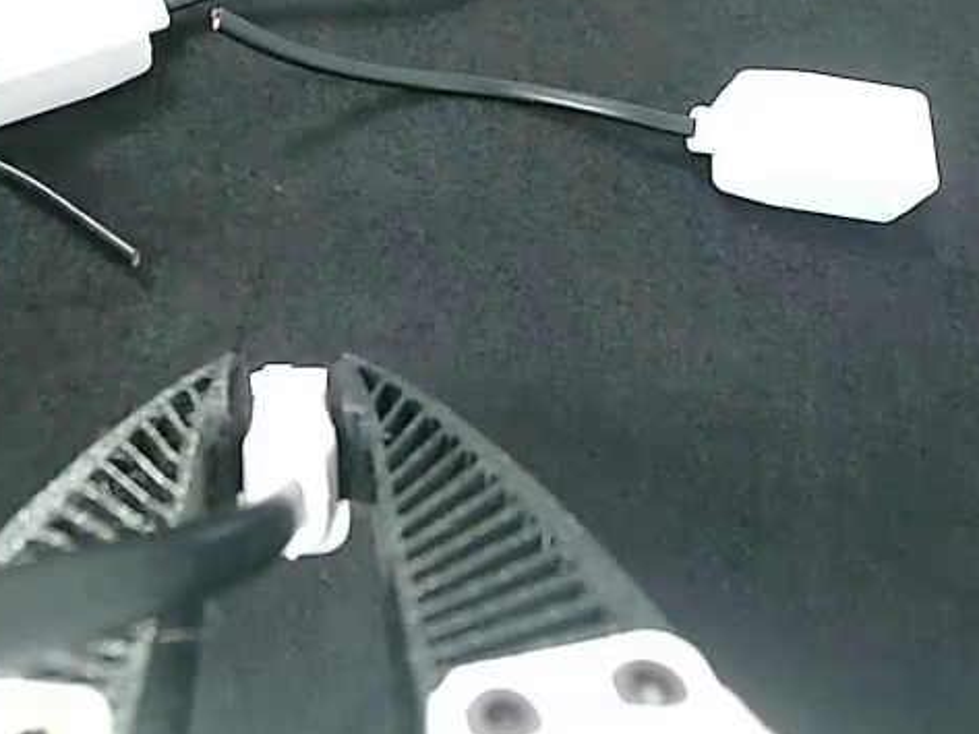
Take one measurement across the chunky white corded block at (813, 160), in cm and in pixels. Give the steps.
True size ≈ 3.2 cm
Edges: (806, 209), (827, 76)
Apparent size = sqrt((827 - 806)^2 + (209 - 76)^2) = 135 px
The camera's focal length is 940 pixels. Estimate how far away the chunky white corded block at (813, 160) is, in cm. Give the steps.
Depth = focal length * true size / apparent size = 940 * 3.2 / 135 = 22.3 cm
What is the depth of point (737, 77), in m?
0.231
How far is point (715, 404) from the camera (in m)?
0.213
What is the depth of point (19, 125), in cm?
22.9
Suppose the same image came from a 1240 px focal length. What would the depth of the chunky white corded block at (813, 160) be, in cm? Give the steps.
Depth = focal length * true size / apparent size = 1240 * 3.2 / 135 = 29.4 cm
